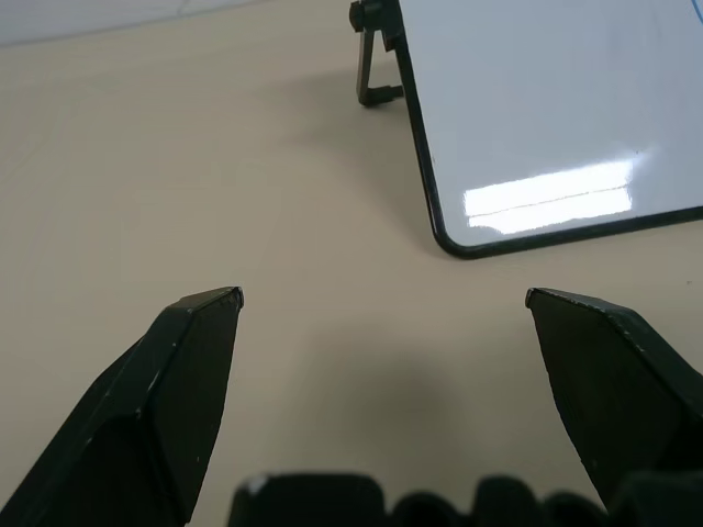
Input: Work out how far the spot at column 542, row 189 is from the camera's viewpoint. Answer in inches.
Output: About 6.6 in
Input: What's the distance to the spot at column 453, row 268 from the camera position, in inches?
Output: About 6.6 in
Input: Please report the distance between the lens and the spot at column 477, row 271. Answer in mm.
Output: About 165 mm
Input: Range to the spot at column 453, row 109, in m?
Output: About 0.174 m
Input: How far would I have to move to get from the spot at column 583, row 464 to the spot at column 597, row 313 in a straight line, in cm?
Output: About 2.8 cm
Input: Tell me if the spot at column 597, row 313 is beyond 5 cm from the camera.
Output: Yes
